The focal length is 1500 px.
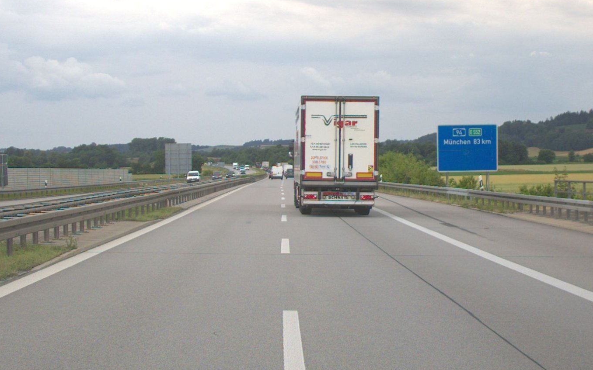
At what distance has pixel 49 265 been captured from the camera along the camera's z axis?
23.3m

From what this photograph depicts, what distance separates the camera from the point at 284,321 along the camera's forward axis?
15.4 m

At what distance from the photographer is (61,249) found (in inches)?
1023

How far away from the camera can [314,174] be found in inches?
1910

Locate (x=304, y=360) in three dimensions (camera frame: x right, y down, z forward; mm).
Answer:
(65, 1416, 12160)

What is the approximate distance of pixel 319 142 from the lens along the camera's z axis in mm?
48455

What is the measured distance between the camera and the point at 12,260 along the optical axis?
956 inches

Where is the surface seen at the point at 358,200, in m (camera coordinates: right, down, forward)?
(2.02, 0.50, 48.97)

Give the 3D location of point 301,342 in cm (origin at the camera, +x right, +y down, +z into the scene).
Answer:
(4, 140, 1345)

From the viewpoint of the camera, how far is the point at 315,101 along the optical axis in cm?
4843

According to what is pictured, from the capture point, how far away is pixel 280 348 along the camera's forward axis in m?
13.0

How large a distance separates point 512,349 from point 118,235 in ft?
68.7

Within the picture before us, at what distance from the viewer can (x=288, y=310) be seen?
16.6m
